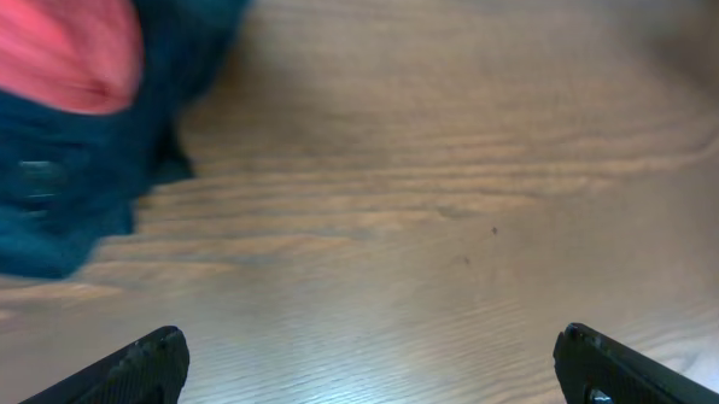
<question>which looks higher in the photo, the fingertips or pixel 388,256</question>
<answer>pixel 388,256</answer>
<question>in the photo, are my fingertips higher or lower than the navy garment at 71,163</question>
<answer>lower</answer>
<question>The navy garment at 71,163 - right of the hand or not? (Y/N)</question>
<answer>N</answer>
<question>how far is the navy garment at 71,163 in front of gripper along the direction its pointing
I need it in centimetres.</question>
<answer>10.3</answer>
